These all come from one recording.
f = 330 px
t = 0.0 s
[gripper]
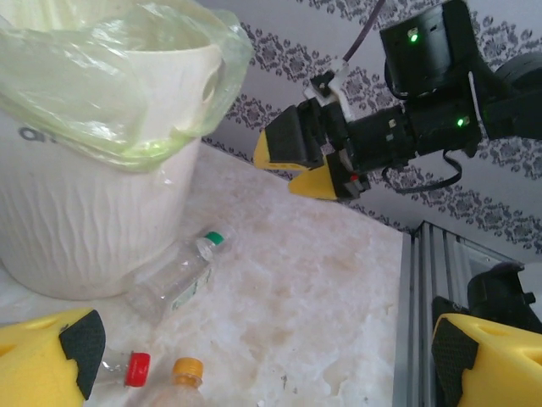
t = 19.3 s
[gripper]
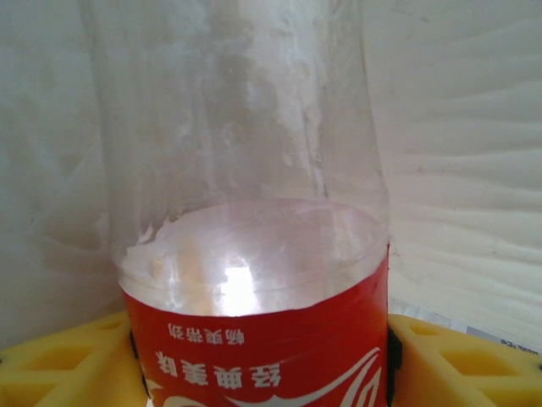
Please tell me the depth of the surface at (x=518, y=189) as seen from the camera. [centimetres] approximately 10.5 centimeters
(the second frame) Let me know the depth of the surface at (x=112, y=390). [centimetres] approximately 6.6 centimeters
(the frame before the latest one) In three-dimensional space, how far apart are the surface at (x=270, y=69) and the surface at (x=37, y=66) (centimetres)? approximately 52.6 centimeters
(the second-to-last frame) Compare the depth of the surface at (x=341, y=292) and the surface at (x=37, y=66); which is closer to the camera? the surface at (x=37, y=66)
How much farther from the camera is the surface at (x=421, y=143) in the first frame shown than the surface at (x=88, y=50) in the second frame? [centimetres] 22.9 centimeters
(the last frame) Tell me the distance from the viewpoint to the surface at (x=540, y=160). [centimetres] approximately 9.8 centimeters
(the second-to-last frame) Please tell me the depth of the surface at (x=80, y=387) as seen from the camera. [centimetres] approximately 8.5 centimeters
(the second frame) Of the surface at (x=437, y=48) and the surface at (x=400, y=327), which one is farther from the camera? the surface at (x=437, y=48)
